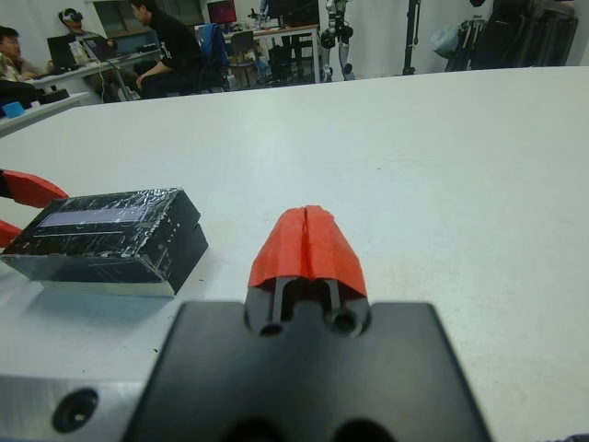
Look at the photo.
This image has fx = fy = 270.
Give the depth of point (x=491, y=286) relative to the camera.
146 millimetres
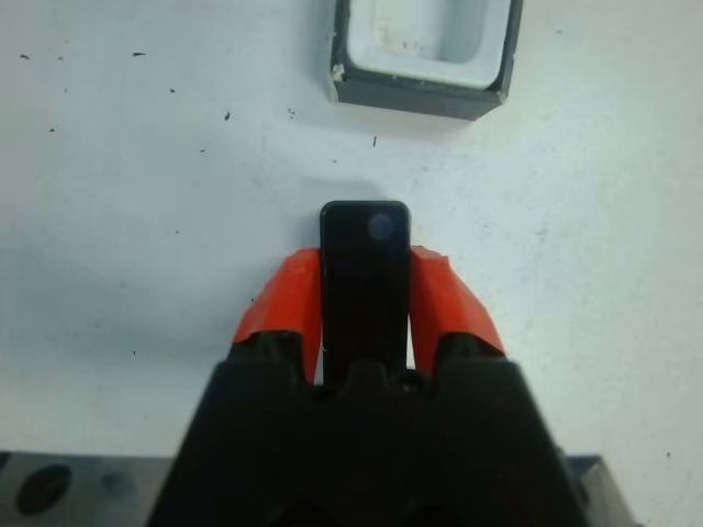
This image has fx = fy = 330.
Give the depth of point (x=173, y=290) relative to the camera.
111 millimetres
